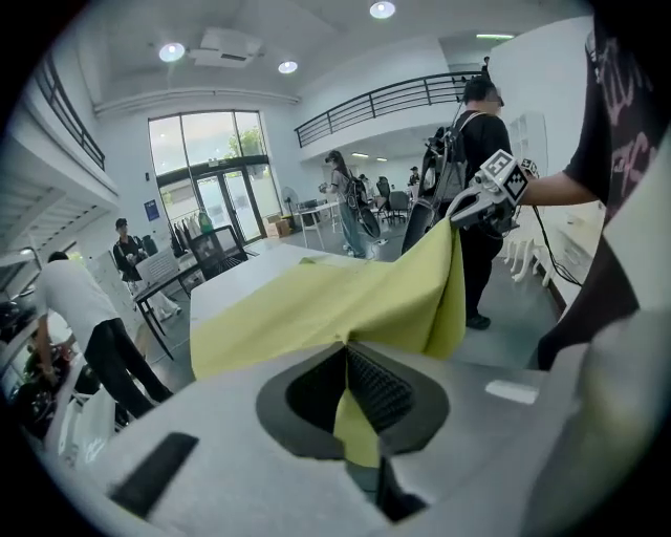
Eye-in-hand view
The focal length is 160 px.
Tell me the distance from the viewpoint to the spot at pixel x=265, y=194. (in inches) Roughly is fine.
188 in
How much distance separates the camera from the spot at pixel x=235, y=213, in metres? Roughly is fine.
4.07 m
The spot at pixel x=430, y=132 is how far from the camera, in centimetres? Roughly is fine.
329 cm
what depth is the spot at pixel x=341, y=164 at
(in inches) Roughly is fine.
76 in
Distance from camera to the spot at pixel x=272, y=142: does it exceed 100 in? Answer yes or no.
yes
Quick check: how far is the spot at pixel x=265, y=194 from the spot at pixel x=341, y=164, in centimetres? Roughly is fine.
393 cm
